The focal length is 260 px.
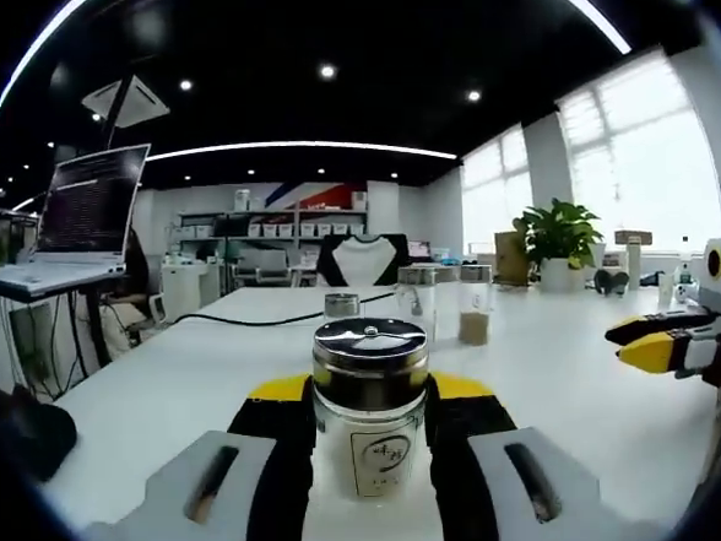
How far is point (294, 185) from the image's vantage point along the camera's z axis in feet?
17.275

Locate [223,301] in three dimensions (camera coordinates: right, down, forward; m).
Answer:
(-0.423, 0.097, 0.713)

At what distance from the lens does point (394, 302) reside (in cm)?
75.2

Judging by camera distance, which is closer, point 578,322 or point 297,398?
point 297,398

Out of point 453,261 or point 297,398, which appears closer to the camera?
point 297,398

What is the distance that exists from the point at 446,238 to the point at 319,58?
154.76 inches

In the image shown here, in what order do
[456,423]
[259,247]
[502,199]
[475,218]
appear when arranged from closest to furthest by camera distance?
[456,423] < [502,199] < [475,218] < [259,247]

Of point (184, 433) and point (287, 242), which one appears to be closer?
point (184, 433)

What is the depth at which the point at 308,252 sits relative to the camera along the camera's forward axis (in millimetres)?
4917

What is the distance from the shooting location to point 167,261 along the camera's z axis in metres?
3.036

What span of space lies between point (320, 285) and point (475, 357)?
1024 millimetres

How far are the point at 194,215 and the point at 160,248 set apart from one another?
1180 millimetres

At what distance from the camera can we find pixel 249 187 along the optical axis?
16.884 ft

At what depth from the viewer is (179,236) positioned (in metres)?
4.639

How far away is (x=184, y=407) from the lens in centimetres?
17.5

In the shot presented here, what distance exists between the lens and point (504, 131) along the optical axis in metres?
2.860

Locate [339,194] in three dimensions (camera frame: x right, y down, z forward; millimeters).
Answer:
(-469, -1626, 5350)

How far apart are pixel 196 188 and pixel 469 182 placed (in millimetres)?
5753

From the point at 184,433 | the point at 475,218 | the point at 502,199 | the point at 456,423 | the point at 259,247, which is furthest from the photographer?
the point at 259,247

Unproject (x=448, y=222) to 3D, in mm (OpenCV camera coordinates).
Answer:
(1727, -939, 4816)

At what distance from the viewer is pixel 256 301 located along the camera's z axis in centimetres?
75.8

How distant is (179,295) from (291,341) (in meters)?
3.168

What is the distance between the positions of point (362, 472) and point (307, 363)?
24.8 cm
